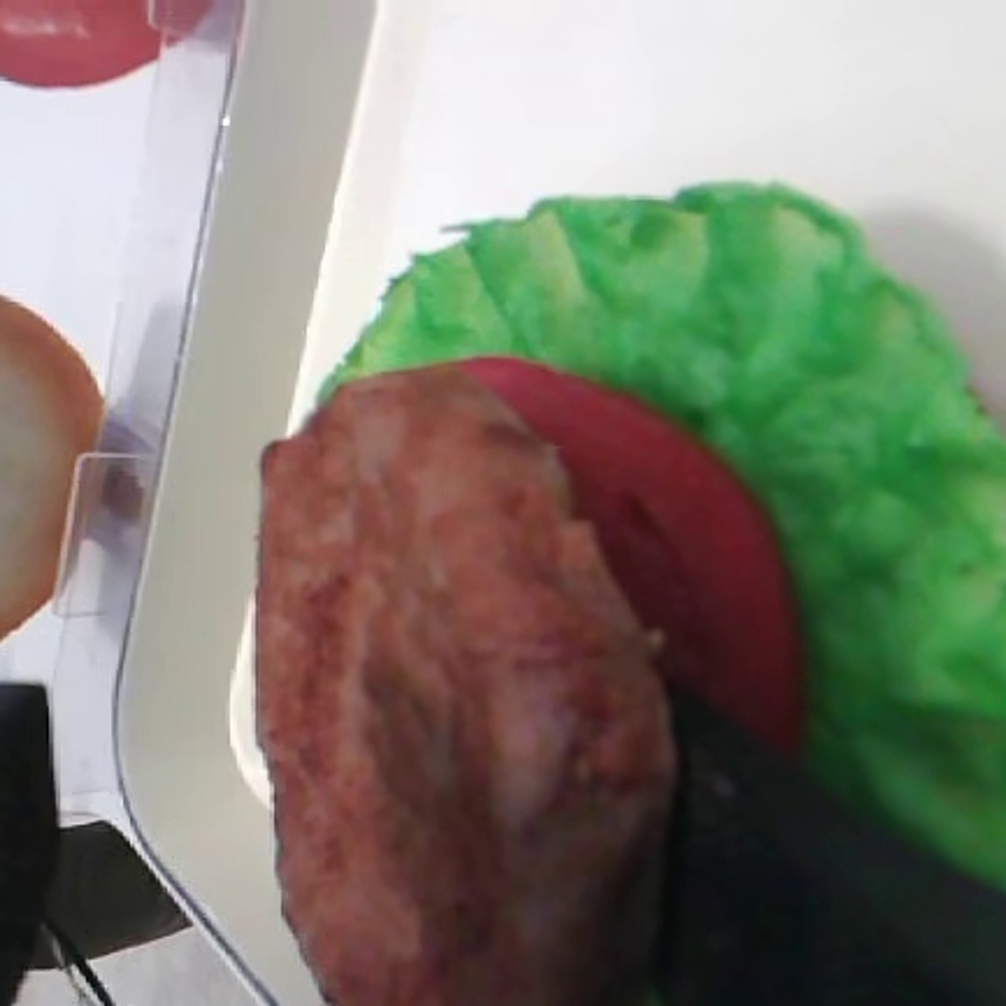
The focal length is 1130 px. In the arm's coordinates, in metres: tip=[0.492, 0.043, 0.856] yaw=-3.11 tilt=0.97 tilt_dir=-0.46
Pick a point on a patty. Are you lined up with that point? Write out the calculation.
Patty: pixel (463, 744)
Spot straight below the gripper: (334, 754)
Error right in the picture ≈ 0.022 m
Error up in the picture ≈ 0.004 m
Picture right, in the arm's axes = (cos(yaw), sin(yaw)) = (cos(-3.11), sin(-3.11)) = (-1.000, -0.032)
Picture up, in the arm's axes = (-sin(yaw), cos(yaw)) = (0.032, -1.000)
Move = error right × picture right + error up × picture up = 0.022 × (-1.000, -0.032) + 0.004 × (0.032, -1.000) = (-0.022, -0.005) m
New position = tip + move = (0.492, 0.043) + (-0.022, -0.005) = (0.470, 0.038) m
Distance to move = √((-0.022)² + (-0.005)²) = 0.023 m
Lined up (within 0.02 m)? 0.023 ≥ 0.02, so no
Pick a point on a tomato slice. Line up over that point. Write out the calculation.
Tomato slice: pixel (705, 581)
Spot straight below the gripper: (334, 754)
Error right in the picture ≈ 0.026 m
Error up in the picture ≈ 0.019 m
Picture right, in the arm's axes = (cos(yaw), sin(yaw)) = (cos(-3.11), sin(-3.11)) = (-1.000, -0.032)
Picture up, in the arm's axes = (-sin(yaw), cos(yaw)) = (0.032, -1.000)
Move = error right × picture right + error up × picture up = 0.026 × (-1.000, -0.032) + 0.019 × (0.032, -1.000) = (-0.025, -0.020) m
New position = tip + move = (0.492, 0.043) + (-0.025, -0.020) = (0.467, 0.023) m
Distance to move = √((-0.025)² + (-0.020)²) = 0.032 m
Lined up already (within 0.02 m)? 0.032 ≥ 0.02, so no
